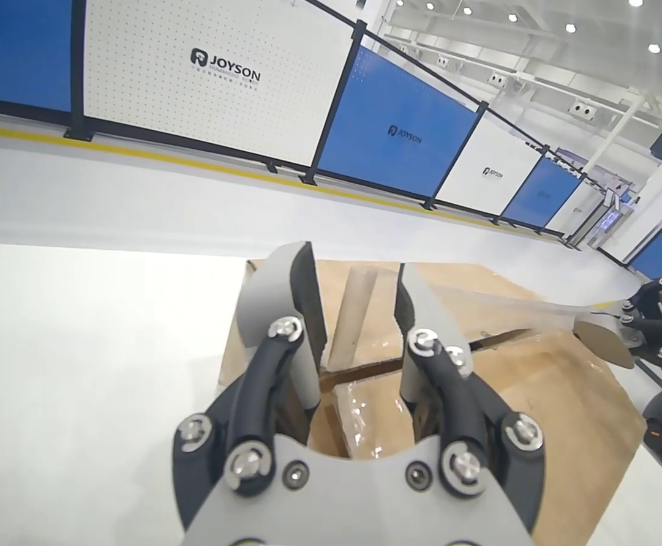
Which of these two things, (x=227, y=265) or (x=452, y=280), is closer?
(x=452, y=280)

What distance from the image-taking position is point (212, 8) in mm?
1533

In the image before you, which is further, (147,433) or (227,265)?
(227,265)

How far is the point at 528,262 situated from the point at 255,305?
3665 millimetres

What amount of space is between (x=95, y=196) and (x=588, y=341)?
5.904ft

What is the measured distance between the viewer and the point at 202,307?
37.3cm

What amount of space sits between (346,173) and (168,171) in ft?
4.48

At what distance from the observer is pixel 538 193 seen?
372.4 centimetres

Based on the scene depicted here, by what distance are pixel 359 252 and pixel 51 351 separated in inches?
67.10

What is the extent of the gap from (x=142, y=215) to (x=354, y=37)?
1.70 meters

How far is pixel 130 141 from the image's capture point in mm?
1885

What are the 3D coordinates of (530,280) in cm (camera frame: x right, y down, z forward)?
(192.2, 7.7, 264.9)

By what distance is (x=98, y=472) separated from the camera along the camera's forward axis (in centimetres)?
22.1

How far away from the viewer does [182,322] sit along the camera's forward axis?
1.139ft

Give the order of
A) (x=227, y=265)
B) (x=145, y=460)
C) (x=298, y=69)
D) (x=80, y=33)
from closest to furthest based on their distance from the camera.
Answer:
(x=145, y=460) → (x=227, y=265) → (x=80, y=33) → (x=298, y=69)

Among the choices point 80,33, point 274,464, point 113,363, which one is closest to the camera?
point 274,464

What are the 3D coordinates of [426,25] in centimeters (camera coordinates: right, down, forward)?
(230.2, -609.7, 669.3)

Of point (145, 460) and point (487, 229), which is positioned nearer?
point (145, 460)

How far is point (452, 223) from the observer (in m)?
3.12

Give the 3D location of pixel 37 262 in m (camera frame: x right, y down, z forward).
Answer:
(-0.325, -0.012, 0.334)

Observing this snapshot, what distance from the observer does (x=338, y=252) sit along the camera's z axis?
1809 millimetres

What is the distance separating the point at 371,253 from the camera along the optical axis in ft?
6.40

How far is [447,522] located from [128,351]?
332 millimetres
